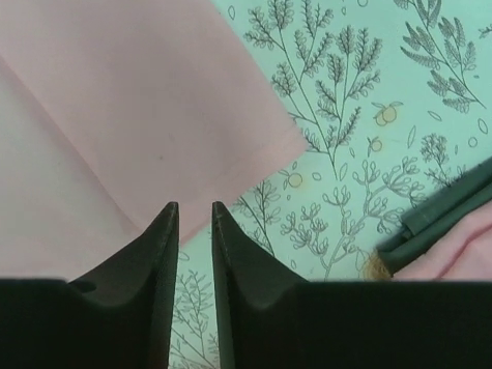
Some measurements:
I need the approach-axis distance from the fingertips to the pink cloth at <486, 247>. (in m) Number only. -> 0.034
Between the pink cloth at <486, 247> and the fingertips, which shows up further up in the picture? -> the fingertips
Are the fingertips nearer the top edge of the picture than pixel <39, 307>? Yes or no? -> yes
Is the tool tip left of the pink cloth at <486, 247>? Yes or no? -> yes
